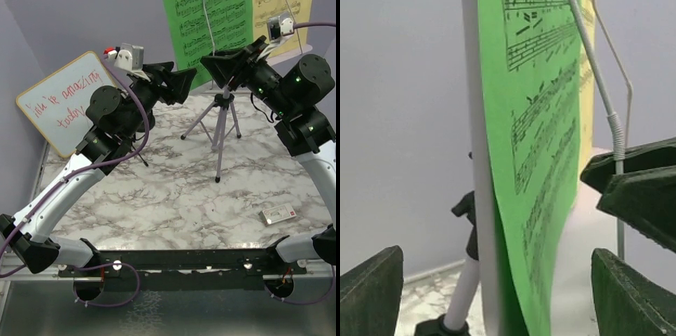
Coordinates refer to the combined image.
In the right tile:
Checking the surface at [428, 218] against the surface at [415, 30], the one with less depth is the surface at [415, 30].
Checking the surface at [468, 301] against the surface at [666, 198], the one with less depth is the surface at [666, 198].
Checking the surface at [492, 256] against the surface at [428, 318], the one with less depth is the surface at [492, 256].
